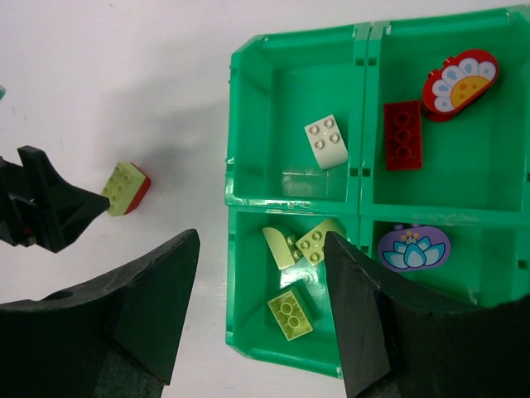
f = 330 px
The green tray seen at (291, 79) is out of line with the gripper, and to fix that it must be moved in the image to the left.
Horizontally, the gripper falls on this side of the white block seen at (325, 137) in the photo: left
